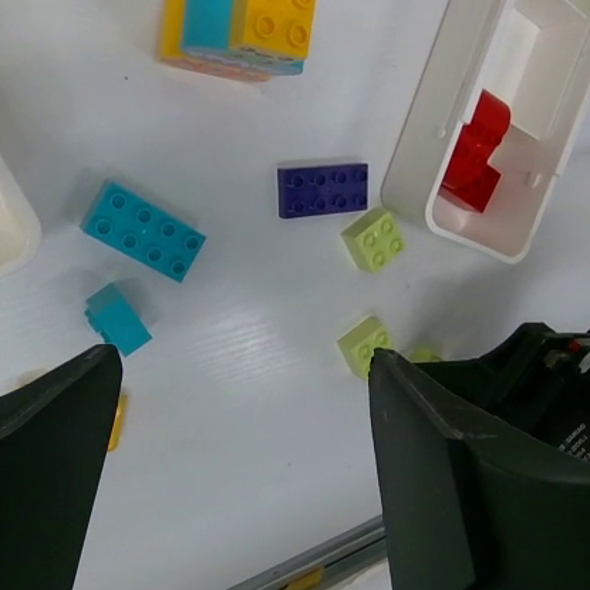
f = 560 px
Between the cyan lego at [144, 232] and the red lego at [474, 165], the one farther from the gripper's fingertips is the red lego.
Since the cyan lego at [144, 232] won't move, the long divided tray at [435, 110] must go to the left in the image to meet it.
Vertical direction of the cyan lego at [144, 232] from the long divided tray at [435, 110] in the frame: down
